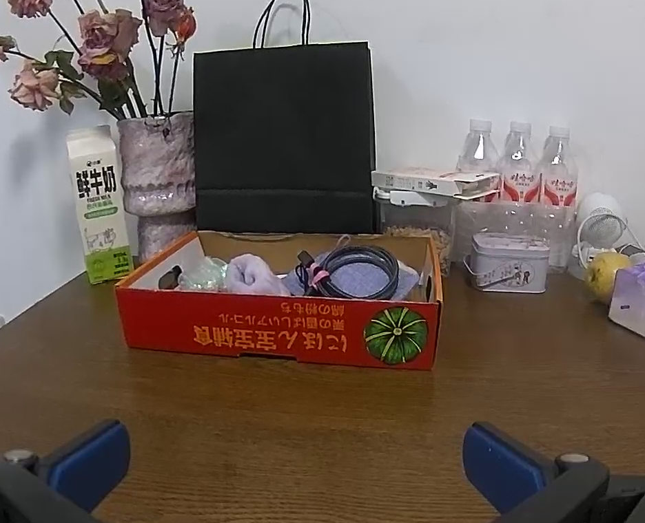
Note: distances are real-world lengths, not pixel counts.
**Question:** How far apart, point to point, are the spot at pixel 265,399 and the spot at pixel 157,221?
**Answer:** 40.9 centimeters

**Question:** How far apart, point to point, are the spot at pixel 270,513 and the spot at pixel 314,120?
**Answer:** 50.3 centimeters

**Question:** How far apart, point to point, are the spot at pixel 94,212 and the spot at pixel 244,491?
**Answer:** 52.4 centimeters

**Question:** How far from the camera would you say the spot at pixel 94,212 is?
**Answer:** 69.8 centimeters

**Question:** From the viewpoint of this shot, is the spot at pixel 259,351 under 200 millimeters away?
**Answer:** no

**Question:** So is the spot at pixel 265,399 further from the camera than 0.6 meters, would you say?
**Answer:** no

